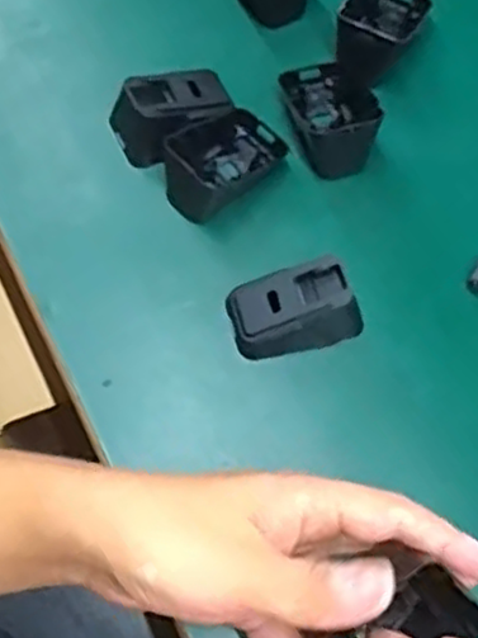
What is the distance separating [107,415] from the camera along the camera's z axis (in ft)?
1.48

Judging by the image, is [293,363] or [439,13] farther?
[439,13]

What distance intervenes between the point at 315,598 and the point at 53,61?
0.36 meters

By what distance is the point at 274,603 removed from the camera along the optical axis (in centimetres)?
33.1

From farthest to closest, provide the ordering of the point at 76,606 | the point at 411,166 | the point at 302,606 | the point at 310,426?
the point at 76,606 > the point at 411,166 > the point at 310,426 > the point at 302,606

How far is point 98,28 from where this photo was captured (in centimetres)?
52.9

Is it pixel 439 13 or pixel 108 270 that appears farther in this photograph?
pixel 439 13

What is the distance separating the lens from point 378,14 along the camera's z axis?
513 millimetres

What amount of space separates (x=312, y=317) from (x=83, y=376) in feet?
0.42

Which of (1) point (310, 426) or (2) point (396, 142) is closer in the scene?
(1) point (310, 426)

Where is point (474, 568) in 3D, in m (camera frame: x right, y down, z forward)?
(0.097, 0.103, 0.354)

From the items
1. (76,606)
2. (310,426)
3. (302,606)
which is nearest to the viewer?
(302,606)

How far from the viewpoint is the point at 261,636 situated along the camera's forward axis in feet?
1.24

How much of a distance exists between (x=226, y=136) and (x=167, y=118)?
37mm

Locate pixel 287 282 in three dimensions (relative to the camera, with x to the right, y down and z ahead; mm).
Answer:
(25, -19, 448)

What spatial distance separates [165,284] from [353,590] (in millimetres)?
211

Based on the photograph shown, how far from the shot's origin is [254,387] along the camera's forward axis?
0.46 meters

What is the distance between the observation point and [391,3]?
0.52 m

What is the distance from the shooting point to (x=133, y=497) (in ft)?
1.14

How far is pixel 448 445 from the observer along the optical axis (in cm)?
44.7

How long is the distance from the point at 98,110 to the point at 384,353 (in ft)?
0.74

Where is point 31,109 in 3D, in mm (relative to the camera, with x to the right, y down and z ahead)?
(-128, -129, 520)

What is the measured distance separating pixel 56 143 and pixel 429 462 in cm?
28.4
